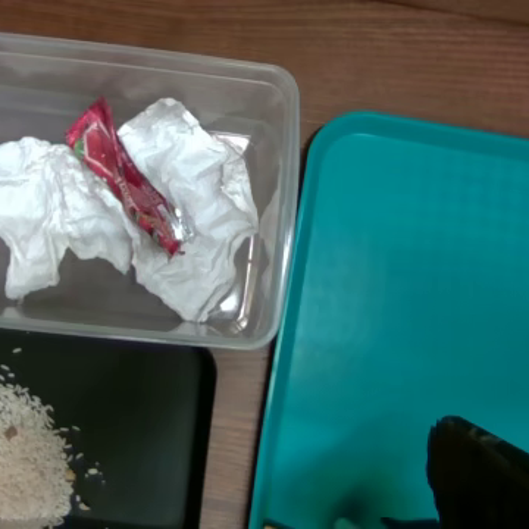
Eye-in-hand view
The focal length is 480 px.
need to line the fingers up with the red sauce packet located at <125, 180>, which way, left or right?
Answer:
left
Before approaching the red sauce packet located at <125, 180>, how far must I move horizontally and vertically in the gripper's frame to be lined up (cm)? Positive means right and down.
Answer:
[-5.8, 2.8]
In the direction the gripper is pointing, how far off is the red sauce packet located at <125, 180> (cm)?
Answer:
28.2
